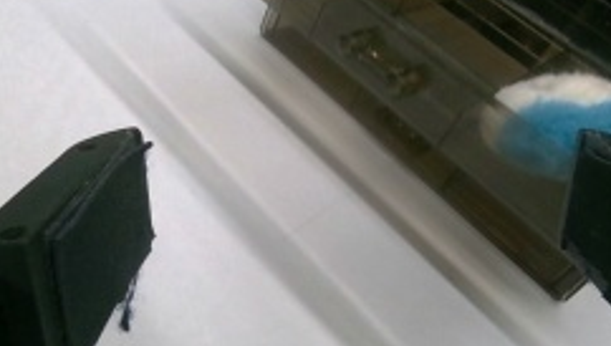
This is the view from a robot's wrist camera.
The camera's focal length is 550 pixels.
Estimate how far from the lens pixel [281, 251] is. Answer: Estimated at 0.232 m.
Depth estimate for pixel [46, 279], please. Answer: Close to 0.069 m.
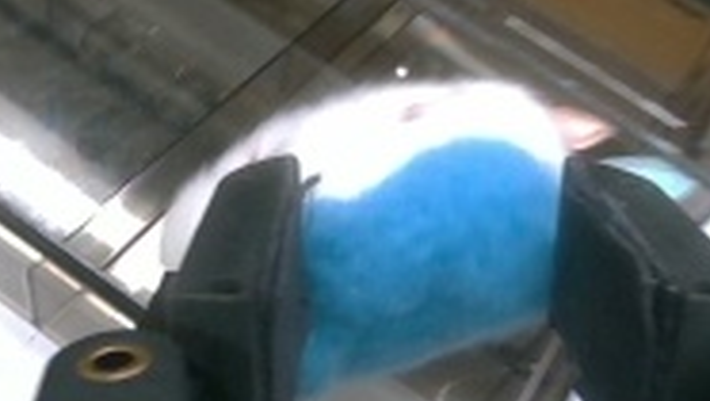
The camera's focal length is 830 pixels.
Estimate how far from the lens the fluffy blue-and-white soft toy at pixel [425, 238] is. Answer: Estimated at 0.098 m.
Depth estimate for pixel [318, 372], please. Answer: Close to 0.100 m.
